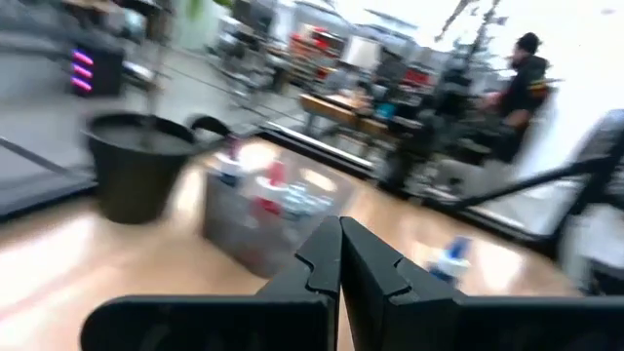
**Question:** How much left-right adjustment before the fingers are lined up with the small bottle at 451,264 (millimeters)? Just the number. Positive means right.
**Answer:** 128

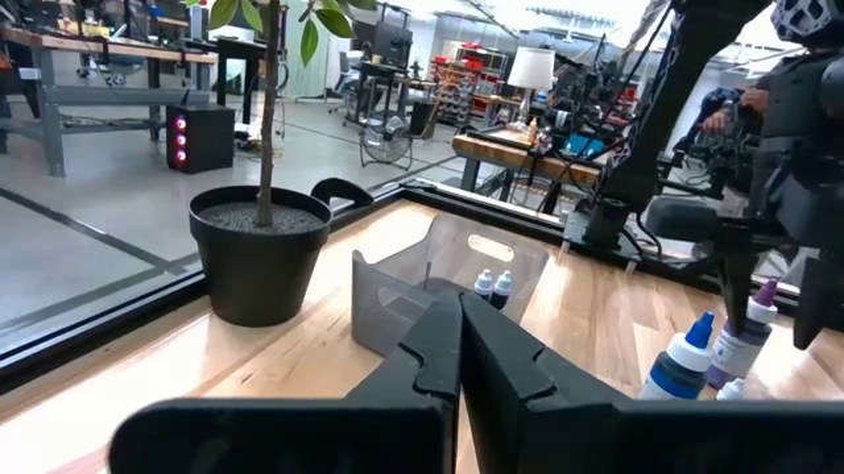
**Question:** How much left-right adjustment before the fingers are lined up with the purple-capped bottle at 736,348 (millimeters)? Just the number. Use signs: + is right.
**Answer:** 292

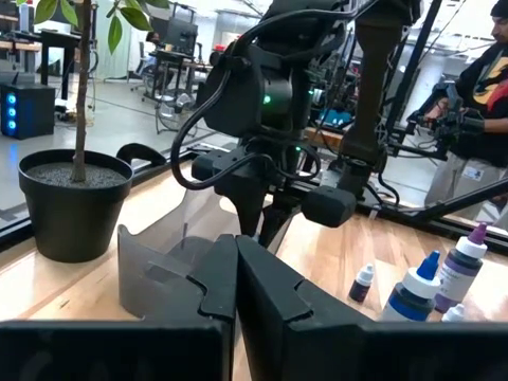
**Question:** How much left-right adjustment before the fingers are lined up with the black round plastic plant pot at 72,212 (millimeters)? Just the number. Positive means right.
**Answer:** -147

